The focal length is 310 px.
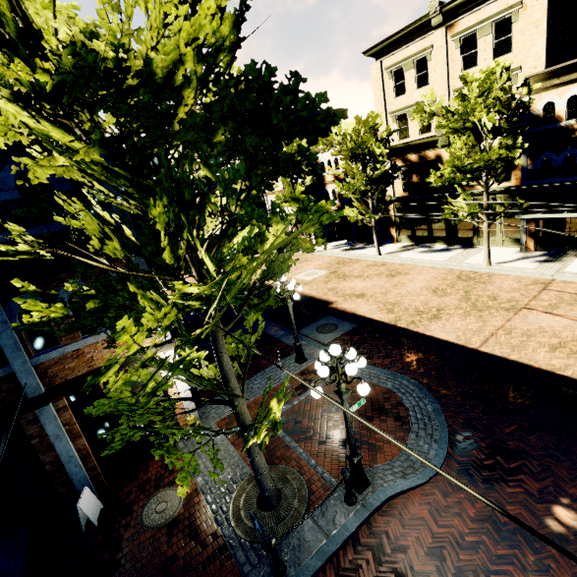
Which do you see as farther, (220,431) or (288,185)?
(288,185)

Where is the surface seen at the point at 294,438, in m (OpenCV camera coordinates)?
(0.17, 4.29, 9.14)

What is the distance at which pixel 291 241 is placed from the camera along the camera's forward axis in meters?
5.66

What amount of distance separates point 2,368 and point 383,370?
10.7 metres

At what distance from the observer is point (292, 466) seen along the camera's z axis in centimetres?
829

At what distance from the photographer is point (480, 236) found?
2178cm

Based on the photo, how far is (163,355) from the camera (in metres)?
9.12

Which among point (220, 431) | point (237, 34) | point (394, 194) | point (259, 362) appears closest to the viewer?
point (237, 34)

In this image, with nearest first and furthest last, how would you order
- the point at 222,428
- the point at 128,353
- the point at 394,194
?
the point at 128,353
the point at 222,428
the point at 394,194

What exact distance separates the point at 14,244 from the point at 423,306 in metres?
15.4

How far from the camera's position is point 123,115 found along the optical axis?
10.5 ft

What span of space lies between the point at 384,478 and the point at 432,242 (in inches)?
834

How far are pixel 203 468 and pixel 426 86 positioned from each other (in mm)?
25266

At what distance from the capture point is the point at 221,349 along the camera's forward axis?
6.23 metres

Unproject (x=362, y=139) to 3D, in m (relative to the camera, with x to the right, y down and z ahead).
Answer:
(5.27, -10.68, 22.04)

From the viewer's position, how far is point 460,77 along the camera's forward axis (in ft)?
48.7

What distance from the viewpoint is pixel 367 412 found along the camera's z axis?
9.58 m

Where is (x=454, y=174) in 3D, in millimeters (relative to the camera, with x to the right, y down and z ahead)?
(8730, -6006, 16211)

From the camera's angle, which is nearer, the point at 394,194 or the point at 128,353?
the point at 128,353

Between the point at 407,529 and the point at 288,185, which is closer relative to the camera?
the point at 407,529

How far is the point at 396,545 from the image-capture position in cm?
626

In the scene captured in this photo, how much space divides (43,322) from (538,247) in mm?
23630

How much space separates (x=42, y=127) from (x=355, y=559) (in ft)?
27.7
